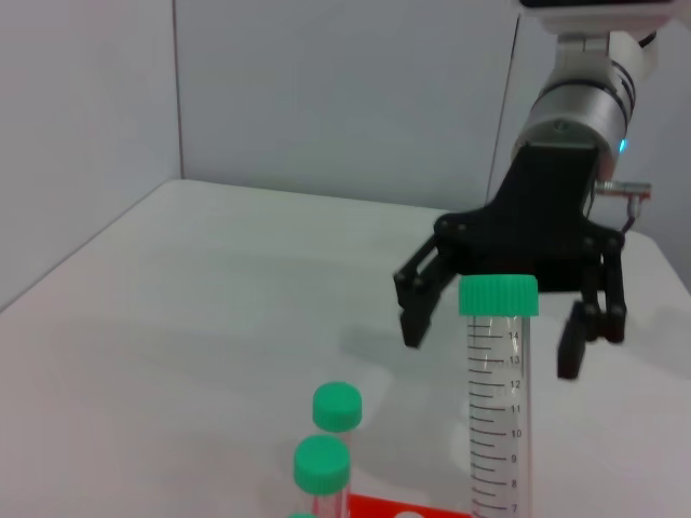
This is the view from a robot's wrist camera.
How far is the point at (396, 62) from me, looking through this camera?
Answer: about 0.71 m
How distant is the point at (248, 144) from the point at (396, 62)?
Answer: about 0.19 m
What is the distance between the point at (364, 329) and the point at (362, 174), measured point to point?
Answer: about 0.29 m
